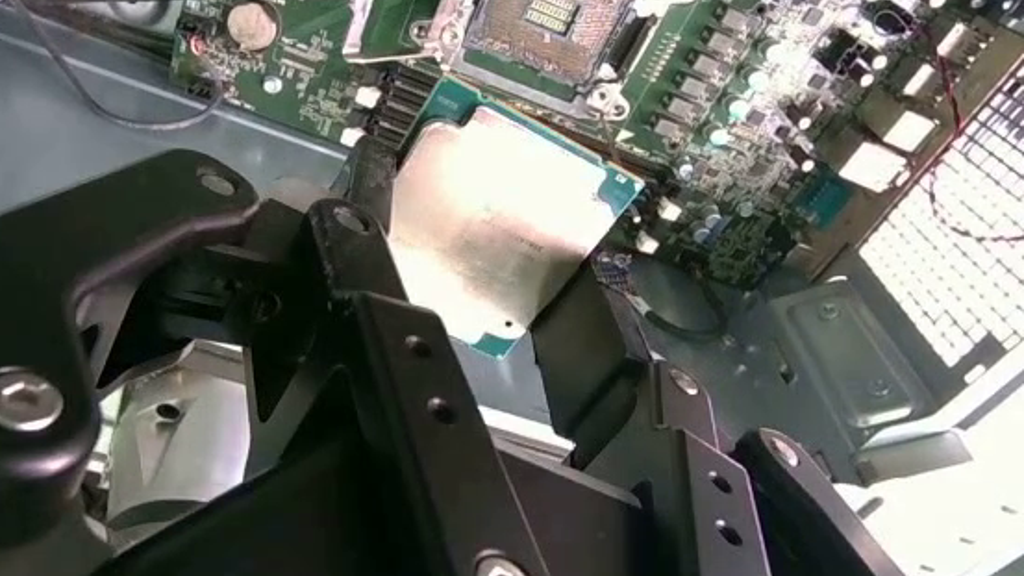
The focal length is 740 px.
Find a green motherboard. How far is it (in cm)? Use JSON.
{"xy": [697, 2], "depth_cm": 29.6}
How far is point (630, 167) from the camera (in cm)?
33.7
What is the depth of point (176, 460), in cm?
40.0
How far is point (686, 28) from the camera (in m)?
0.302
